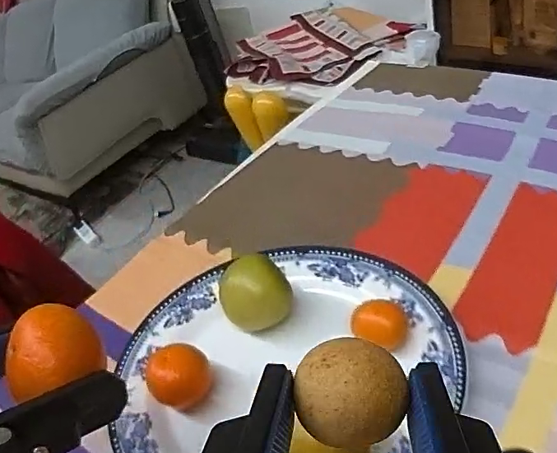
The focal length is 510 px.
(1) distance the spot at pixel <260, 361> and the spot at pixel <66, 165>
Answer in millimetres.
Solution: 1724 mm
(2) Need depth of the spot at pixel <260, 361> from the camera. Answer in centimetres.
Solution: 31.2 cm
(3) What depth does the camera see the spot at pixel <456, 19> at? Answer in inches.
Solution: 49.0 in
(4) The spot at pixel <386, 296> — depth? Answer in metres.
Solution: 0.324 m
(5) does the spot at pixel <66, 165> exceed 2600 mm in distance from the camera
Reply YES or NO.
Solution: NO
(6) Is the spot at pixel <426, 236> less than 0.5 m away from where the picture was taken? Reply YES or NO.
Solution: YES
